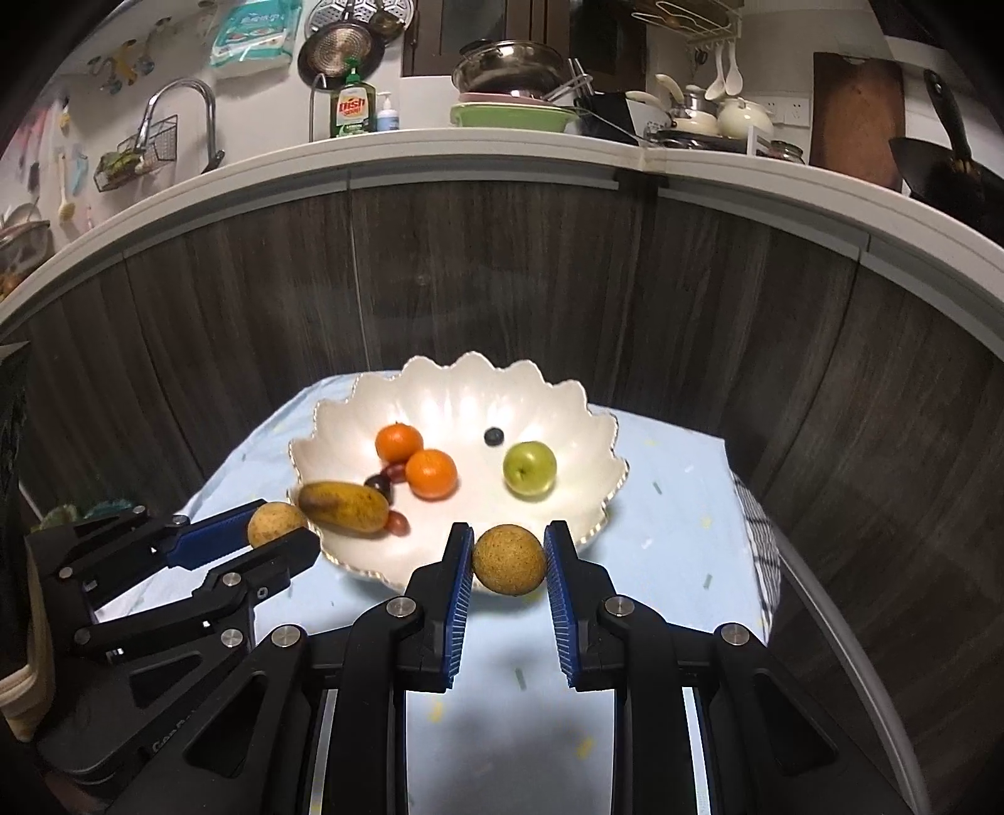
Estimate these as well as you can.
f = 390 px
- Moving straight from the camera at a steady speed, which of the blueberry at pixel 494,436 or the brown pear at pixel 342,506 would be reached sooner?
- The brown pear
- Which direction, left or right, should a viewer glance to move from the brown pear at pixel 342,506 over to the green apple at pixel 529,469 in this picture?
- Right
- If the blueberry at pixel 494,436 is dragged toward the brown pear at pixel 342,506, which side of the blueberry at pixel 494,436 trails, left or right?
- Right
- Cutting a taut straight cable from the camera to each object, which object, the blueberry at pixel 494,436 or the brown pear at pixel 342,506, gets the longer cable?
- The blueberry
